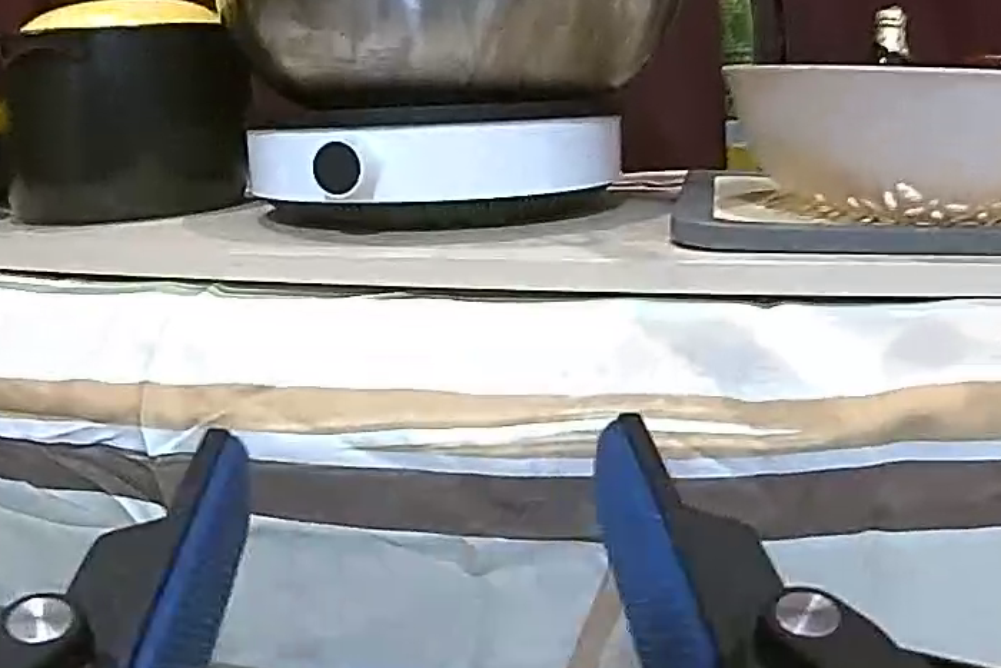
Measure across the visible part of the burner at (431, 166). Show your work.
True size ≈ 22.9 cm
Edges: (250, 172), (617, 161)
Size in the image = √((617 − 250)² + (172 − 161)²) = 367 px
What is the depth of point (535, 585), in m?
0.35
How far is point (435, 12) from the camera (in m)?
0.45
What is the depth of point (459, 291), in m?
0.44
